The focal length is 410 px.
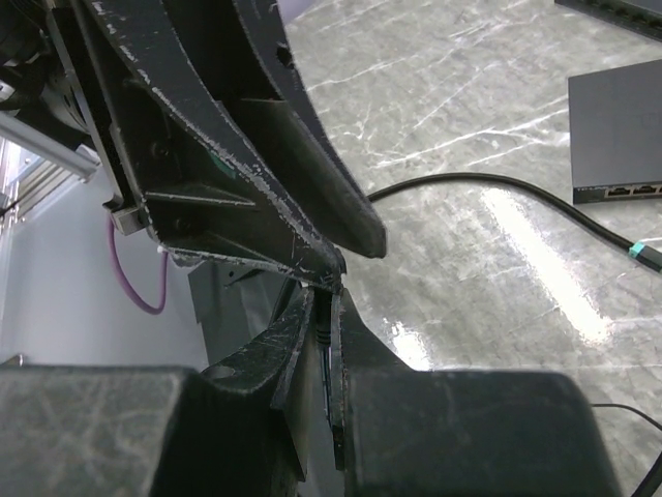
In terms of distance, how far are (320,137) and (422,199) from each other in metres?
0.240

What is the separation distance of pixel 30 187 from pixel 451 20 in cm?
79.6

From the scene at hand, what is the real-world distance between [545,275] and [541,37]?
230mm

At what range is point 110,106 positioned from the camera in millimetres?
136

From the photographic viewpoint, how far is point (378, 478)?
29 mm

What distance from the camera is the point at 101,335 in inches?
19.81

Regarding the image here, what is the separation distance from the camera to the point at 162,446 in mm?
30

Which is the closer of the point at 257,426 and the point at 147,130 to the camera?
the point at 257,426

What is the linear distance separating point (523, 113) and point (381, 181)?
13.8 centimetres

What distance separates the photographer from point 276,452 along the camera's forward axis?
6.2 cm

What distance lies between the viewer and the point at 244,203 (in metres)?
0.137

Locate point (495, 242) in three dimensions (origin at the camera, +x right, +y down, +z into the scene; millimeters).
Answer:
(125, -3, 322)

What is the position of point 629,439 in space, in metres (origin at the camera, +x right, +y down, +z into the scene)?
(0.174, 0.116, 0.241)

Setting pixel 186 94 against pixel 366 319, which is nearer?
pixel 186 94

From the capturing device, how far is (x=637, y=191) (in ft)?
0.903

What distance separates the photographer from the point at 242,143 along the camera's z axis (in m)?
0.126

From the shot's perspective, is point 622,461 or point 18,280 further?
point 18,280
